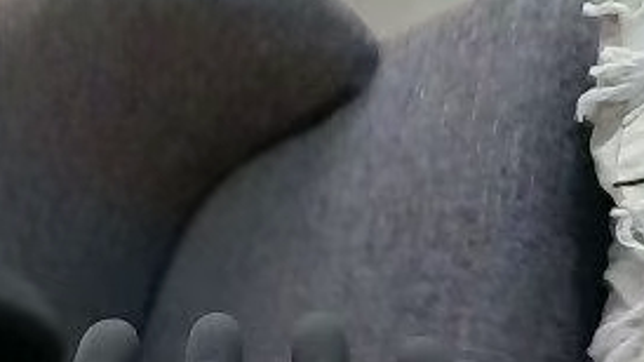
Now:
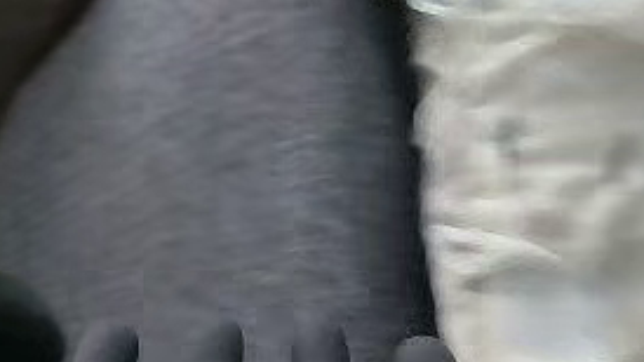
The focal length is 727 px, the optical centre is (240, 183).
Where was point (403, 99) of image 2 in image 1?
[591, 303]
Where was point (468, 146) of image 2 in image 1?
out of view
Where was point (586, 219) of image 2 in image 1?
out of view
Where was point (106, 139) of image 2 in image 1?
[308, 242]
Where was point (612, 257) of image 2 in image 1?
out of view
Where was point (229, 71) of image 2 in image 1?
[432, 229]
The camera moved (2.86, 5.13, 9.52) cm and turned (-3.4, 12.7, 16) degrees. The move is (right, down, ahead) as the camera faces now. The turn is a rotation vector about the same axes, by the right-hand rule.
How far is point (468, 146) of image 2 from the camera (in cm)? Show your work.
In image 1: out of view, so can't triangulate
Depth ~ 38.1 cm
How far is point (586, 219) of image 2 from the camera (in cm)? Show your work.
In image 1: out of view, so can't triangulate
Depth ~ 34.1 cm
